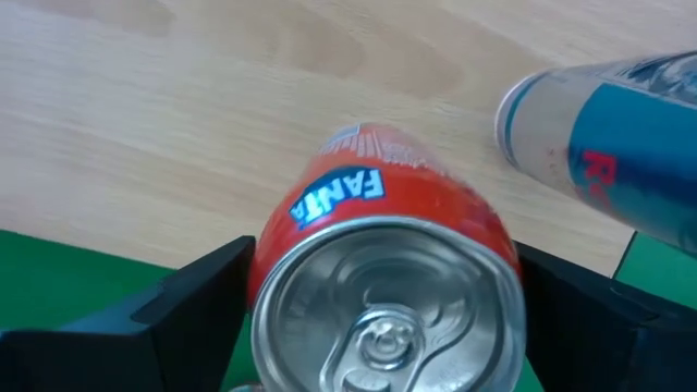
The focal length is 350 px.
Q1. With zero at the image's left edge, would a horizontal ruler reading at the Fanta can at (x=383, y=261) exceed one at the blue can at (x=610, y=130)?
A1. no

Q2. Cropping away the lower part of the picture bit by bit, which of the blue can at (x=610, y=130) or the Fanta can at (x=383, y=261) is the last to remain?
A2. the blue can

